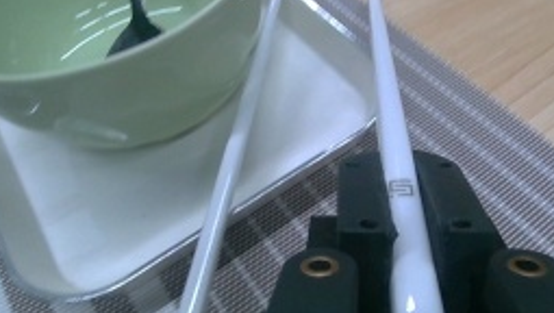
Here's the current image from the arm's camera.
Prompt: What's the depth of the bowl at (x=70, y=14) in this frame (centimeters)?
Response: ~22.3 cm.

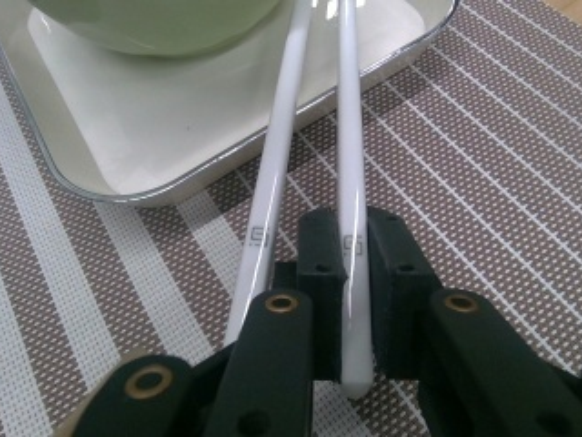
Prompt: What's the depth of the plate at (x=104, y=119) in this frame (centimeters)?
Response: ~14.8 cm.

